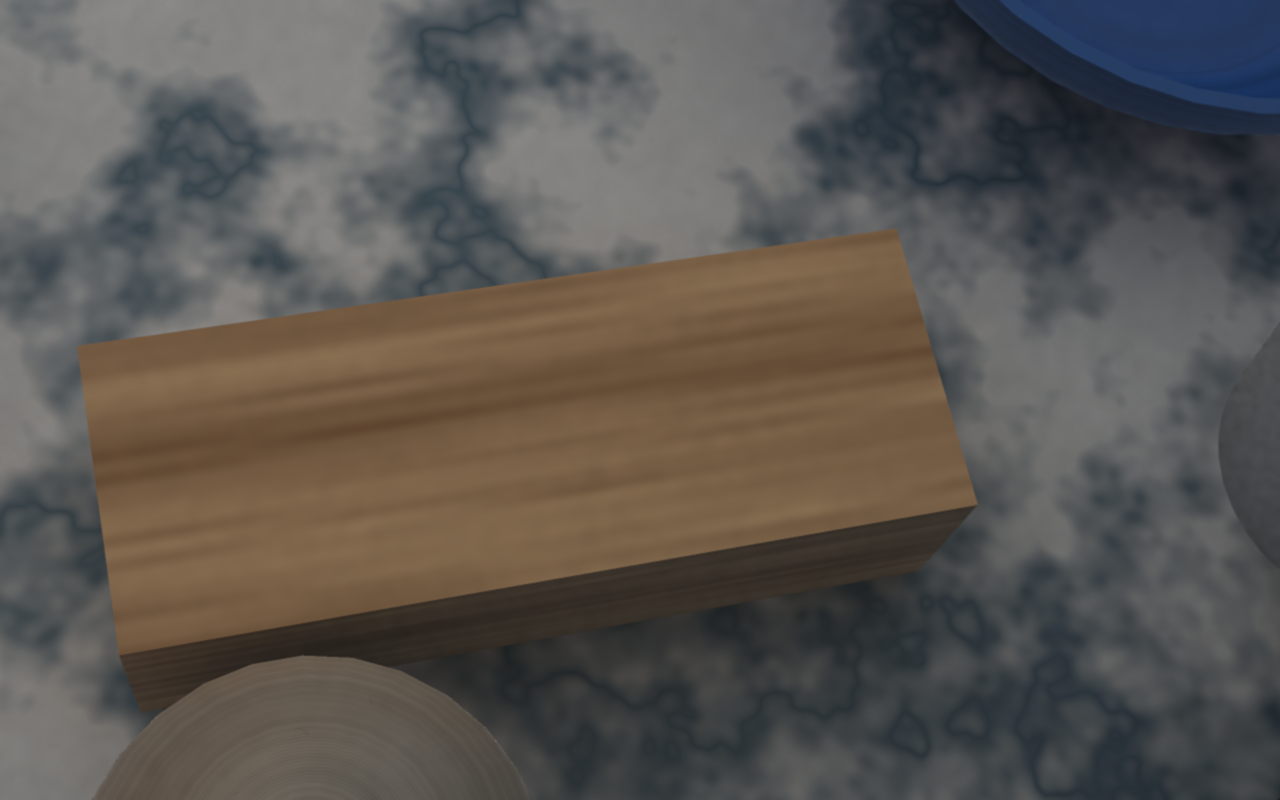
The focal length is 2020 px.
**Question:** dist the point at (1021,456) to the block at pixel (518,460), in centimetres?
**Answer:** 10.1

**Question:** In three-dimensional space, how far apart are the point at (1159,492) and the point at (408,790), in centimetres?
**Answer:** 16.3

**Question:** Is the block at pixel (518,460) more in the foreground than the point at (1021,456)? (Y/N)
**Answer:** Y

**Question:** At what distance from the camera does the point at (409,630) appear, in centimetres?
**Answer:** 31.3

**Question:** Range to the point at (1159,492), in centimetres?
**Answer:** 36.3

**Question:** Report the point-to-point distance between the point at (430,789) and the point at (469,509). Measure in centimetres.
**Answer:** 5.5

